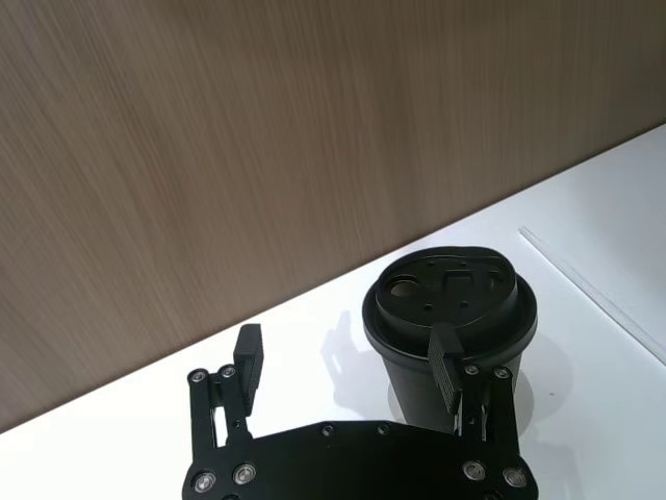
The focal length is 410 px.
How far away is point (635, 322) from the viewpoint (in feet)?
1.073

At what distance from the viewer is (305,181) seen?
14.70 inches

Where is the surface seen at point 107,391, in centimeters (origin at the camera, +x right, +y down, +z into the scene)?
(-19.7, 12.8, 35.2)

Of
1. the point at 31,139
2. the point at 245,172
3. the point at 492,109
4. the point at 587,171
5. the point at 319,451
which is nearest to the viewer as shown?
the point at 319,451

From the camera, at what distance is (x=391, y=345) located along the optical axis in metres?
0.202

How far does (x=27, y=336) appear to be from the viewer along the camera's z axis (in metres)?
0.315

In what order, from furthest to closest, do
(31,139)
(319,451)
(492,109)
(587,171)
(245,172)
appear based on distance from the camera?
(587,171)
(492,109)
(245,172)
(31,139)
(319,451)

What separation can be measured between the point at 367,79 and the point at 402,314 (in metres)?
0.245

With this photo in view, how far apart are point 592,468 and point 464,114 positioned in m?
0.325

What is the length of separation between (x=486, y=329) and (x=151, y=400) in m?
0.282

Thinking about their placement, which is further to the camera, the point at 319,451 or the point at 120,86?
the point at 120,86

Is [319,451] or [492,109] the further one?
[492,109]

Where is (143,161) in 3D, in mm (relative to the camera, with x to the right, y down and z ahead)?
(-146, -62, 311)

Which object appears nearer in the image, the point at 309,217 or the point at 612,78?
the point at 309,217

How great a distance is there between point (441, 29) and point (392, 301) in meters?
0.291

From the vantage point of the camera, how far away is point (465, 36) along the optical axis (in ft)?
1.286

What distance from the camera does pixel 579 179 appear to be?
52.3cm

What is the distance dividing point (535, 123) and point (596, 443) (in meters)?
0.354

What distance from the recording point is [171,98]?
0.306 m

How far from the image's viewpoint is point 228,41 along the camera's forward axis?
311 mm

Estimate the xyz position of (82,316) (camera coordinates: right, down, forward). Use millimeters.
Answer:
(-203, 58, 328)

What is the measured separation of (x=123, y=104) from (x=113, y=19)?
5.5 centimetres

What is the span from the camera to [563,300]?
363 millimetres
